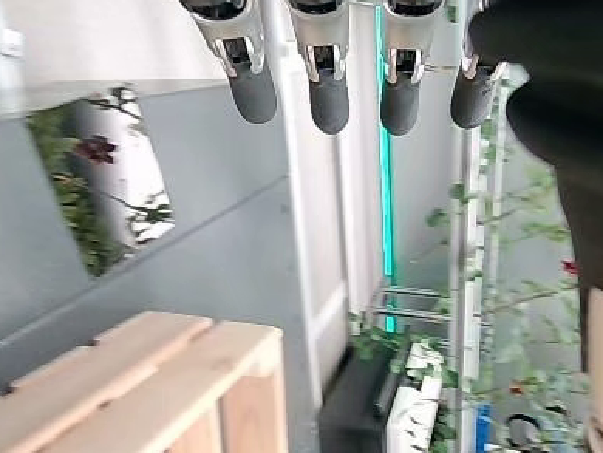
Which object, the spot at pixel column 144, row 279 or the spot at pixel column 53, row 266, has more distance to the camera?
spot at pixel column 144, row 279
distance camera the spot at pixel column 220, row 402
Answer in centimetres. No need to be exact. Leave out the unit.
41
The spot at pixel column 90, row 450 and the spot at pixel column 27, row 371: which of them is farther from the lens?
spot at pixel column 27, row 371
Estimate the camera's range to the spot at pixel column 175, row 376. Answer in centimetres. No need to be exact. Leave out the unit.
33
